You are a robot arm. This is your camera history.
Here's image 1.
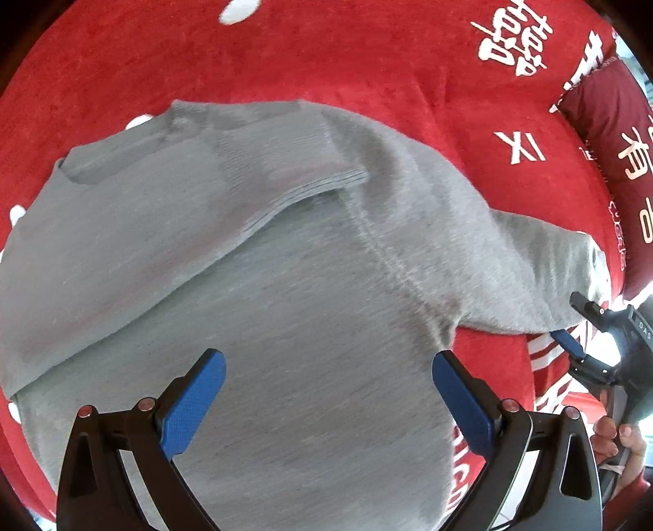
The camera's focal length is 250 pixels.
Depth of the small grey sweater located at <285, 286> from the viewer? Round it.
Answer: 13 cm.
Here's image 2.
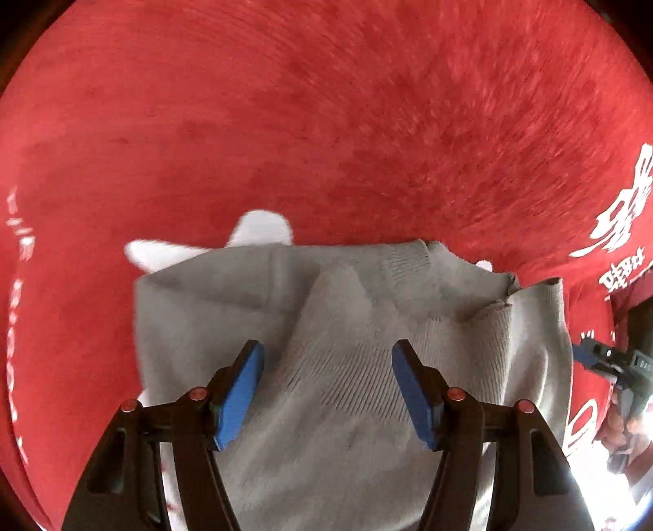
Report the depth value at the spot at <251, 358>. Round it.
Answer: 10 cm.
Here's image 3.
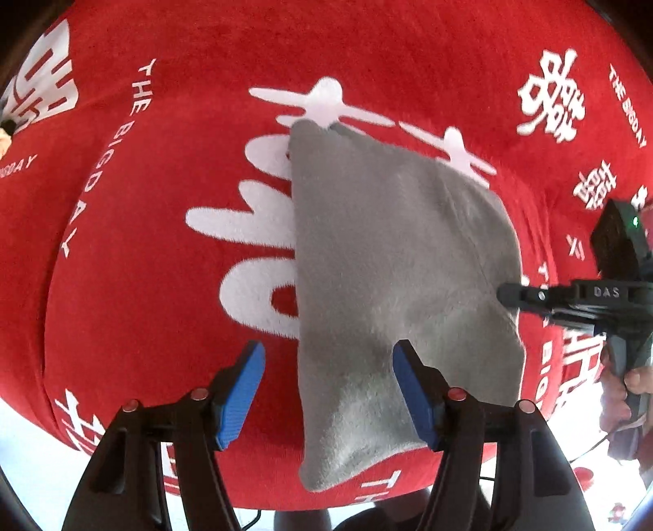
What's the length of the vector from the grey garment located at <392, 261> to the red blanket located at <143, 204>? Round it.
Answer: 22 cm.
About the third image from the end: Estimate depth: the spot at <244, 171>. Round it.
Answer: 14 cm.
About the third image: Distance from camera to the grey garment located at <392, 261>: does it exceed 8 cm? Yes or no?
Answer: Yes.
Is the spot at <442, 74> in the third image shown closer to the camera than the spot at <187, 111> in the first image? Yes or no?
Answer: No.
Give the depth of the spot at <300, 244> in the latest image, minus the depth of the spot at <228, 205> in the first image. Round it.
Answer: 3 cm.
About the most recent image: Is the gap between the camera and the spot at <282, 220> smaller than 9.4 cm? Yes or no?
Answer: No.
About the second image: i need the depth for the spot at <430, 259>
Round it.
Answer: 17 cm.
